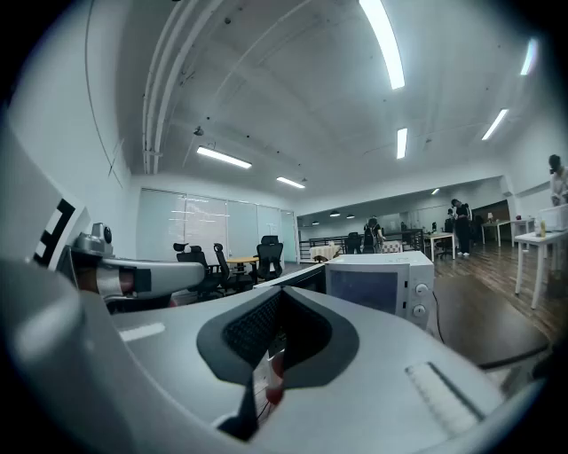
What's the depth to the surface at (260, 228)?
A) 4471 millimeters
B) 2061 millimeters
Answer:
A) 4471 millimeters
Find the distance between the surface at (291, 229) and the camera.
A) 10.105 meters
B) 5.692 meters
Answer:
B) 5.692 meters
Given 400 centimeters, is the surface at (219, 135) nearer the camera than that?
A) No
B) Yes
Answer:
B) Yes
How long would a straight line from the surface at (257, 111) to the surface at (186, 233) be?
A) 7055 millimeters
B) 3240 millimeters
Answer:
B) 3240 millimeters
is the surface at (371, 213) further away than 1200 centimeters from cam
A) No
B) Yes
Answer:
A) No
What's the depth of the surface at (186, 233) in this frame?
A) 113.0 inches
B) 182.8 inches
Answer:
A) 113.0 inches
